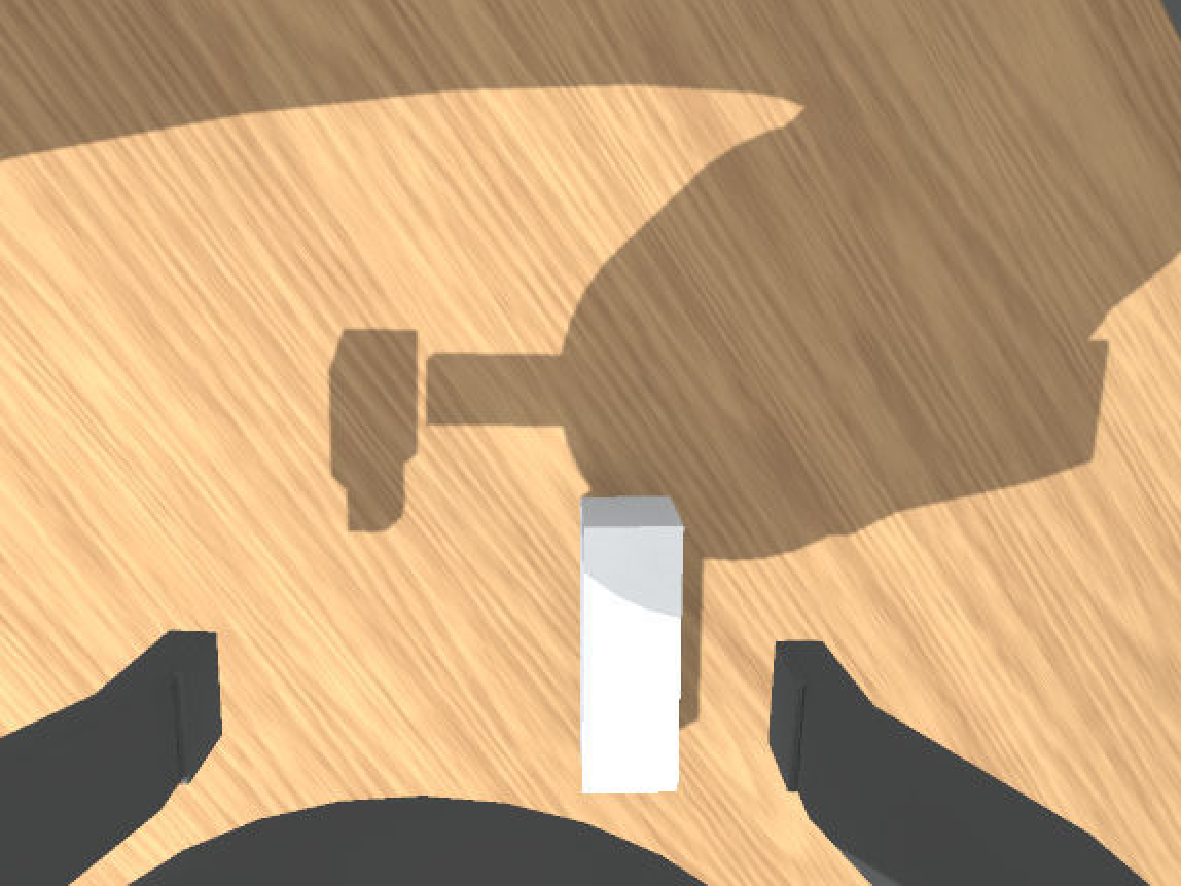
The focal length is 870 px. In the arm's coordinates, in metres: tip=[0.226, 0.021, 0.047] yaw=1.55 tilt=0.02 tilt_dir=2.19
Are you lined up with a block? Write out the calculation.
Block: pixel (630, 644)
Going straight down, the gripper lands at: (511, 560)
Offset right in the image: about 0.028 m
Offset up in the image: about -0.011 m
Image right, in the arm's axes = (cos(yaw), sin(yaw)) = (cos(1.55), sin(1.55)) = (0.021, 1.000)
Image up, in the arm's axes = (-sin(yaw), cos(yaw)) = (-1.000, 0.021)
Move = offset right * image right + offset up * image up = 0.028 * (0.021, 1.000) + (-0.011) * (-1.000, 0.021) = (0.012, 0.028) m
New position = tip + move = (0.226, 0.021) + (0.012, 0.028) = (0.238, 0.049) m
Length of the move = sqrt(0.012^2 + 0.028^2) = 0.030 m
Lined up (within 0.02 m)? 0.030 >= 0.02, so no
